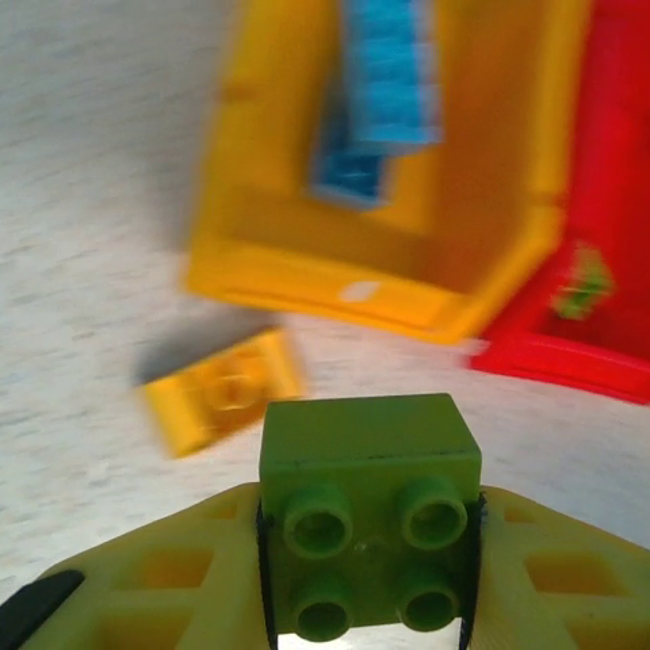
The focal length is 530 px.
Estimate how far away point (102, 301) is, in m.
0.203
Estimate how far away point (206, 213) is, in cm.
16.3
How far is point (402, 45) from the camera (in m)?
0.203
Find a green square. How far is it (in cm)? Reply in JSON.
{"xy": [370, 480], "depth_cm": 7.6}
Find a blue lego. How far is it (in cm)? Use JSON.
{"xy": [387, 50], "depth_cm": 20.1}
